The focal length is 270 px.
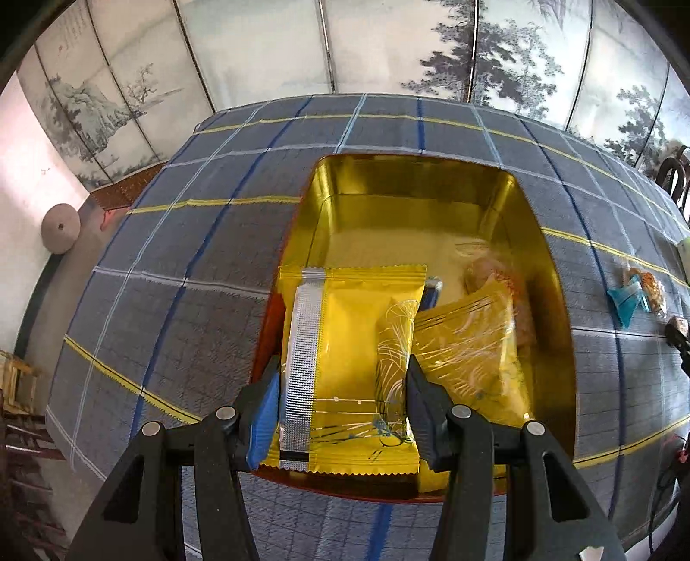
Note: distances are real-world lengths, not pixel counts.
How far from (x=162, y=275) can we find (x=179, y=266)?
2.2 centimetres

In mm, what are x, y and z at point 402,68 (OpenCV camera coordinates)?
(193, -747, 631)

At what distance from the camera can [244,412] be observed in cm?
7.5

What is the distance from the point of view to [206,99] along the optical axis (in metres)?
0.737

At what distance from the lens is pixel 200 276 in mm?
215

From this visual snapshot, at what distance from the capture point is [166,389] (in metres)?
0.165

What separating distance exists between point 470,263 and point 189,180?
36.5 cm

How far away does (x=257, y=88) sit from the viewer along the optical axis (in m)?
0.733

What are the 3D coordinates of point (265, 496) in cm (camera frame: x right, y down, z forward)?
(-5.0, 12.7, 12.6)

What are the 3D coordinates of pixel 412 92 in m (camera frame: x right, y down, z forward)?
(0.235, -0.696, 0.704)

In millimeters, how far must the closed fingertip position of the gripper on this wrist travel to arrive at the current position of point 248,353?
81

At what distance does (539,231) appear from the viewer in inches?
5.71

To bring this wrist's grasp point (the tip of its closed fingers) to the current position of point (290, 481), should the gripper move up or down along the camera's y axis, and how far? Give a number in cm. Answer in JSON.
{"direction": "down", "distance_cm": 5.0}

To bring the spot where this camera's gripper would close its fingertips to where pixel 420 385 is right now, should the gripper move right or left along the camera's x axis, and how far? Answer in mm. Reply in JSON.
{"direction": "right", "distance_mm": 28}

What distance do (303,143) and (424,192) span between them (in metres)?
0.188

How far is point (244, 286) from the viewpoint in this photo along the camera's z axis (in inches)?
8.04

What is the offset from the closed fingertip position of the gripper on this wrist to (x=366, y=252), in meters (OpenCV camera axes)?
(0.018, -0.067, 0.077)

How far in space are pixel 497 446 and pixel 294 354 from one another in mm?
81

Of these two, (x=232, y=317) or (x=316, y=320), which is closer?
(x=316, y=320)

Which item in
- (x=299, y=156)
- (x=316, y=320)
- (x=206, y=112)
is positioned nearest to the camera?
(x=316, y=320)

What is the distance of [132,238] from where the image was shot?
26.3cm

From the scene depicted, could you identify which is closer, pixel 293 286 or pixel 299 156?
pixel 293 286

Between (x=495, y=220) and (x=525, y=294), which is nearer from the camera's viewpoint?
(x=525, y=294)

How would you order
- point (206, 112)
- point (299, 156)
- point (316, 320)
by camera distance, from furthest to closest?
point (206, 112) > point (299, 156) > point (316, 320)

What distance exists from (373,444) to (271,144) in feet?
1.212

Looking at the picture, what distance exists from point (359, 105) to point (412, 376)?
1.445ft

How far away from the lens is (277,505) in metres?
0.123
